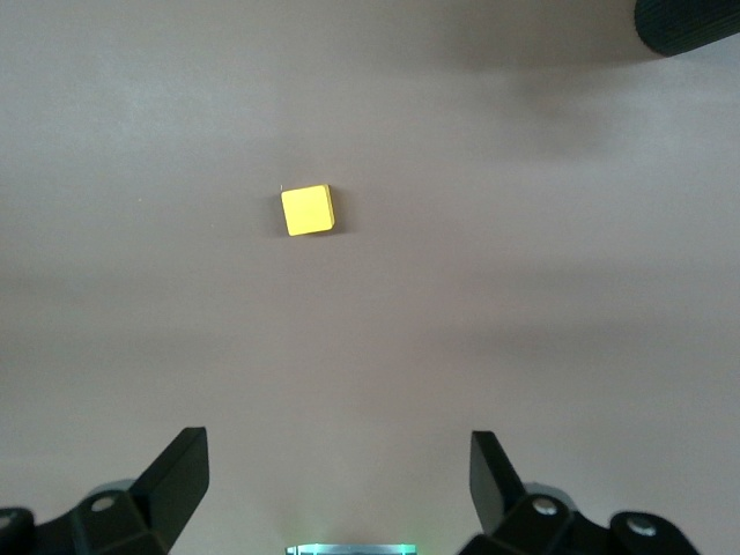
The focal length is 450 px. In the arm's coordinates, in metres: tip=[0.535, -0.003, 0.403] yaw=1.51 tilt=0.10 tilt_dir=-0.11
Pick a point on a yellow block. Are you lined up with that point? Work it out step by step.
Yellow block: at (306, 207)
Where the gripper would land: (362, 259)
Error right in the image ≈ -0.058 m
Error up in the image ≈ 0.067 m
Image right, in the arm's axes = (cos(yaw), sin(yaw)) = (cos(1.51), sin(1.51)) = (0.061, 0.998)
Image up, in the arm's axes = (-sin(yaw), cos(yaw)) = (-0.998, 0.061)
Move = error right × image right + error up × image up = -0.058 × (0.061, 0.998) + 0.067 × (-0.998, 0.061) = (-0.070, -0.054) m
Goal = tip + move = (0.535, -0.003) + (-0.070, -0.054) = (0.465, -0.057) m
Distance to move = √((-0.070)² + (-0.054)²) = 0.088 m
Lined up (within 0.02 m)? 0.088 ≥ 0.02, so no
